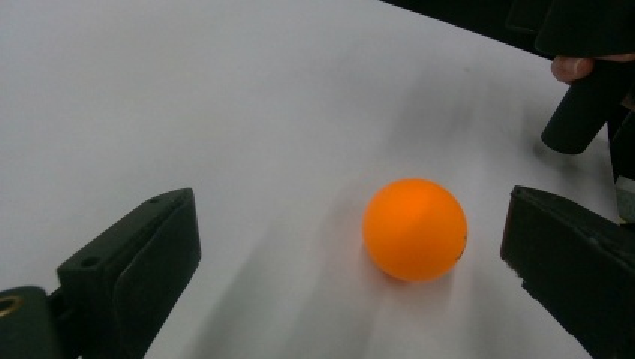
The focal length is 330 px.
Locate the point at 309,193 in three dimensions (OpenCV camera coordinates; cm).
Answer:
(-0.4, 0.7, 16.2)

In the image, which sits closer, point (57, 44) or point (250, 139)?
point (250, 139)

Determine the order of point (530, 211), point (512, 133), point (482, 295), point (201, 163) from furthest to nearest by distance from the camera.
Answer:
1. point (512, 133)
2. point (201, 163)
3. point (482, 295)
4. point (530, 211)

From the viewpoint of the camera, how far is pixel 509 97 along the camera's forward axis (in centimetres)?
25.8

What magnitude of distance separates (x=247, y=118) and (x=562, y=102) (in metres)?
0.19

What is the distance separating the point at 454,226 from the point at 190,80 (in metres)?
0.18

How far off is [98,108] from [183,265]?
14.7cm

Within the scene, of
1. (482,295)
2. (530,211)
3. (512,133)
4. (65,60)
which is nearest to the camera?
(530,211)

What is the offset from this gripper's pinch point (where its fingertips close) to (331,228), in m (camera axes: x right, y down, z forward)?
(-0.003, 0.015, 0.037)

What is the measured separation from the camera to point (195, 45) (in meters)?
0.23

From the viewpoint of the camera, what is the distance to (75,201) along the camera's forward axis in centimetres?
13.9

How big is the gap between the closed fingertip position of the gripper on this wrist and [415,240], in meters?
0.03

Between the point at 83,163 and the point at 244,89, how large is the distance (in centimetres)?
10.0

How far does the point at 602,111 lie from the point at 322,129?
16.0 cm

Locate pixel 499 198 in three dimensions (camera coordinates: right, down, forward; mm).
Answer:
(102, 10, 182)

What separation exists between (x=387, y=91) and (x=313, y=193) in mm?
114

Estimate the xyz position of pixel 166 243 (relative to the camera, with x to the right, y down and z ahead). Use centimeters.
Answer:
(-3.3, 1.4, 7.1)

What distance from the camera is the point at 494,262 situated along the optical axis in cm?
15.3

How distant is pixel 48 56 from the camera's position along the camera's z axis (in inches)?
7.89

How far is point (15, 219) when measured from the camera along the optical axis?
13.0cm

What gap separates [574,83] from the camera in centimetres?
18.8

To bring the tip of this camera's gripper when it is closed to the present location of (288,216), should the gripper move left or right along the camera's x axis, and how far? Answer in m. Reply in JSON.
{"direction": "left", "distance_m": 0.023}

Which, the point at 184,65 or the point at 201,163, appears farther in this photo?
the point at 184,65

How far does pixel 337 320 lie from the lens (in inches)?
4.88

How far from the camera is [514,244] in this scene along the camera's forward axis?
7.8cm

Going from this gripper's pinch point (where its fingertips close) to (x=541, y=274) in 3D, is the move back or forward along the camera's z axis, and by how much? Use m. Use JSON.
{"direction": "back", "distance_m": 0.044}
